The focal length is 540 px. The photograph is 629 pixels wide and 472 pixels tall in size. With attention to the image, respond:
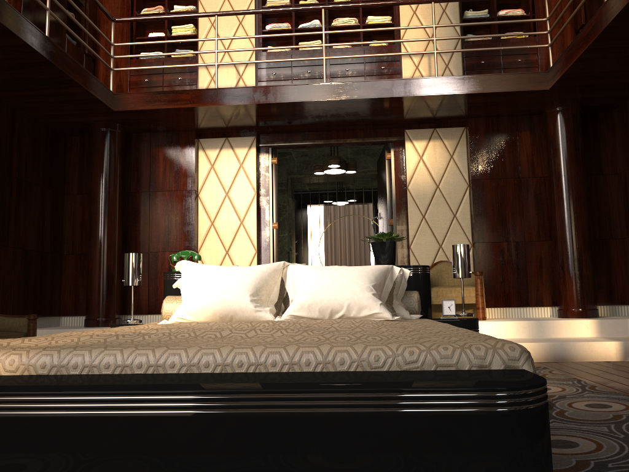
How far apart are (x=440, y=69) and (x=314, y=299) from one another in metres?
3.90

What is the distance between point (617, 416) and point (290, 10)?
13.6 feet

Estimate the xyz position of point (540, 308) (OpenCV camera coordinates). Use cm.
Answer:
(210, 68, 505)

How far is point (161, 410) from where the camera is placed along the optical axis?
933mm

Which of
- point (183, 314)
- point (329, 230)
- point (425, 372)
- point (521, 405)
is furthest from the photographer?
point (329, 230)

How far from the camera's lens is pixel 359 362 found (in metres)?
1.15

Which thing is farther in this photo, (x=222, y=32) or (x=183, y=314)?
(x=222, y=32)

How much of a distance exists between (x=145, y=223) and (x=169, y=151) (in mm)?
763

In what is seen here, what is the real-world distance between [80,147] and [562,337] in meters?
4.85

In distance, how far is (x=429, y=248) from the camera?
5.26 m

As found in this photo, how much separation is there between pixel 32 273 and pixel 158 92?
199 cm

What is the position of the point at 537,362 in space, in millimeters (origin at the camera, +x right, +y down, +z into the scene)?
(1615, 913, 3940)

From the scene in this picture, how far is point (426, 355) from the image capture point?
3.76 feet

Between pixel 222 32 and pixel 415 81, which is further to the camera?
pixel 222 32

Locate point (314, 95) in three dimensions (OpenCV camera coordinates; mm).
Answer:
(3, -1226, 4759)

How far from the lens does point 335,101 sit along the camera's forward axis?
188 inches

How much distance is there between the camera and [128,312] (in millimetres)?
5322

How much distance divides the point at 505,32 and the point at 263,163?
9.66ft

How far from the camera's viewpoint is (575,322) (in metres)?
4.37

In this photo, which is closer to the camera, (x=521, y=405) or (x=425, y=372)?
(x=521, y=405)

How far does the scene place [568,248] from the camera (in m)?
4.73

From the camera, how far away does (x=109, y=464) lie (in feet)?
3.04

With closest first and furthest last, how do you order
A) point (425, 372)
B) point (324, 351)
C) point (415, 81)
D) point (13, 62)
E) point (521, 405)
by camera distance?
point (521, 405)
point (425, 372)
point (324, 351)
point (13, 62)
point (415, 81)
